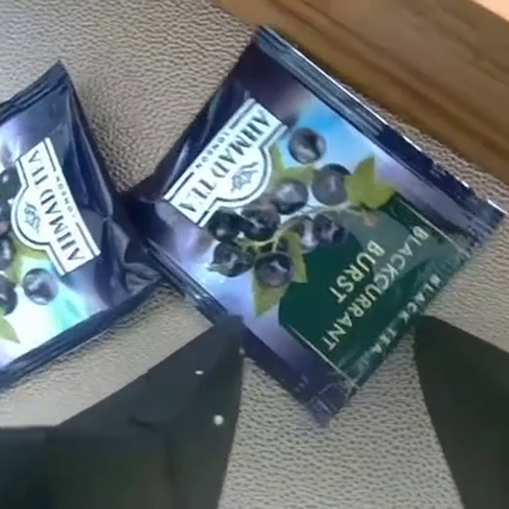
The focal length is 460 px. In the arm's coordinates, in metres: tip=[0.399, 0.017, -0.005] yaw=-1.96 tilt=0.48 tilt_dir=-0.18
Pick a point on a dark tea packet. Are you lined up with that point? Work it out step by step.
Dark tea packet: pixel (317, 267)
Spot straight below the gripper: (337, 334)
Offset right in the image ≈ -0.005 m
Offset up in the image ≈ 0.016 m
Image right, in the arm's axes = (cos(yaw), sin(yaw)) = (cos(-1.96), sin(-1.96)) = (-0.379, -0.925)
Image up, in the arm's axes = (-sin(yaw), cos(yaw)) = (0.925, -0.379)
Move = offset right * image right + offset up * image up = -0.005 * (-0.379, -0.925) + 0.016 * (0.925, -0.379) = (0.017, -0.001) m
Goal = tip + move = (0.399, 0.017) + (0.017, -0.001) = (0.416, 0.016) m
Length of the move = sqrt(0.017^2 + (-0.001)^2) = 0.017 m
Lined up (within 0.02 m)? 0.017 < 0.02, so yes
